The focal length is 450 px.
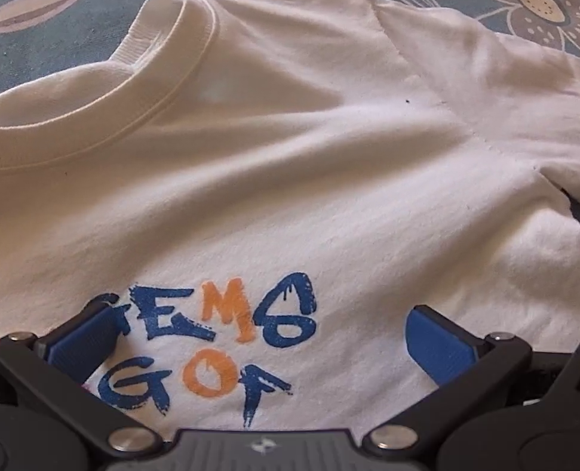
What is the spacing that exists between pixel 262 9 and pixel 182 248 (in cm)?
13.0

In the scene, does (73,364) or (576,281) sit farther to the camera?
(576,281)

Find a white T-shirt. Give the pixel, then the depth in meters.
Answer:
[207,182], 0.169 meters

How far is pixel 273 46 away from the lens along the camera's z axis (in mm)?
202

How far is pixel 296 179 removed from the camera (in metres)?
0.176

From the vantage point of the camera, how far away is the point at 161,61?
0.167 metres

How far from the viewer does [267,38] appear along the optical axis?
20.4 cm

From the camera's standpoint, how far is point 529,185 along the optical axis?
0.182 meters

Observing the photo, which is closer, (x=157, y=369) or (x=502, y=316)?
(x=157, y=369)

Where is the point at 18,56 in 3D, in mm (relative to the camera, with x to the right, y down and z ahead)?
(-142, -92, 188)

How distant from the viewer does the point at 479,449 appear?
58mm

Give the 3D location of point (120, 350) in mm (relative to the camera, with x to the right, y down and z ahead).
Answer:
(-57, 40, 142)

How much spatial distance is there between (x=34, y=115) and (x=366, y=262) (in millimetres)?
143

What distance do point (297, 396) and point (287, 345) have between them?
18 millimetres

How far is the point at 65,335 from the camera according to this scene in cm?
10.5

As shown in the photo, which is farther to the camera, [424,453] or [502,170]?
[502,170]

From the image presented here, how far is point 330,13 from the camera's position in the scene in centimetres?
21.4

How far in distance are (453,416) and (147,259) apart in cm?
12.0
